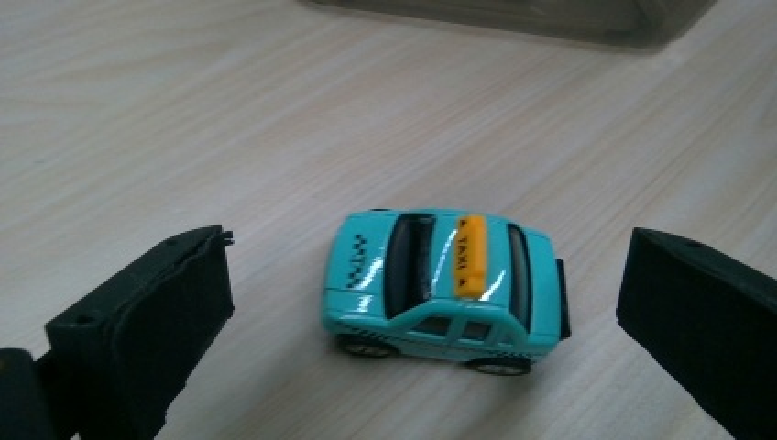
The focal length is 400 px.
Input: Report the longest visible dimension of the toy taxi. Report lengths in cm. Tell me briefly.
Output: Around 6.7 centimetres, longest side.
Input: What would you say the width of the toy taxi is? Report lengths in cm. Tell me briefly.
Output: About 4.2 centimetres, judging by the image.
